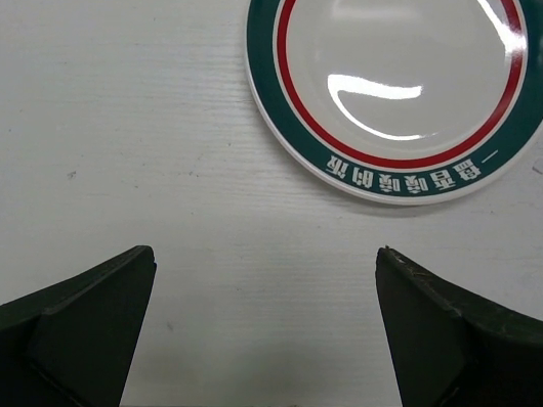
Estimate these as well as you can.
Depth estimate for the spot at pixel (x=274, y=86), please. 22.6 cm.
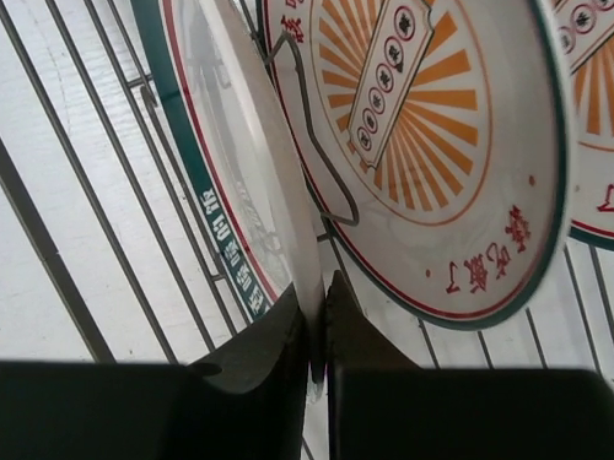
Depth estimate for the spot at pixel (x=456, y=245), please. 18.1 cm.
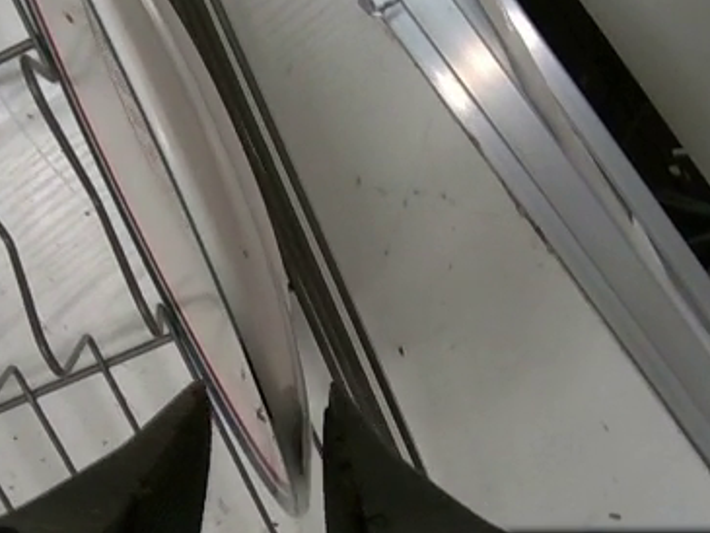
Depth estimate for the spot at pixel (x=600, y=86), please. 29.0 cm.
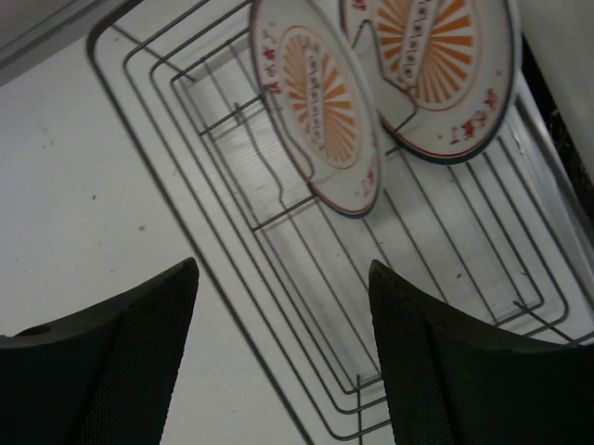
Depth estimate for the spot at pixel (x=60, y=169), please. 41.3 cm.
